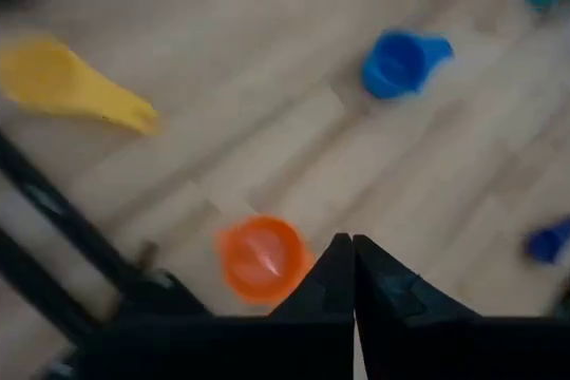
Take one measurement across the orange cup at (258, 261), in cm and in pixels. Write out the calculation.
Actual span ≈ 8.4 cm
Edge pixels: (230, 284), (296, 231)
Span in pixels = sqrt((296 - 230)^2 + (284 - 231)^2) = 85 px
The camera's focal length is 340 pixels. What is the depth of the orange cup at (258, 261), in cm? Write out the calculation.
Depth = focal length * actual span / span in pixels = 340 * 8.4 / 85 = 33.6 cm
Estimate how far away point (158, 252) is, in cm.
35.6
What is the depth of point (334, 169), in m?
0.431
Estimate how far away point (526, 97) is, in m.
0.556
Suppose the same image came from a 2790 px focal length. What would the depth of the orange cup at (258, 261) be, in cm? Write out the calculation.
Depth = focal length * actual span / span in pixels = 2790 * 8.4 / 85 = 275.7 cm
